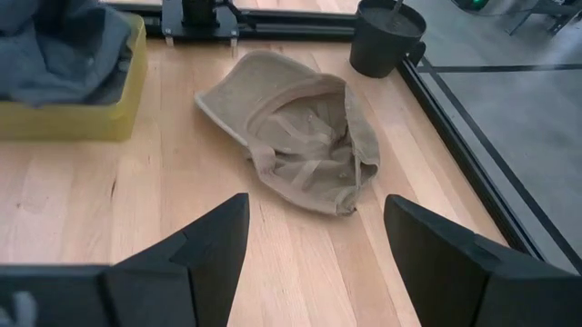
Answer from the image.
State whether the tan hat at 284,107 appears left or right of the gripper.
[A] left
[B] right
A
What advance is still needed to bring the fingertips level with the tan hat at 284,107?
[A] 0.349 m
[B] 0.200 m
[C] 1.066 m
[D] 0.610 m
A
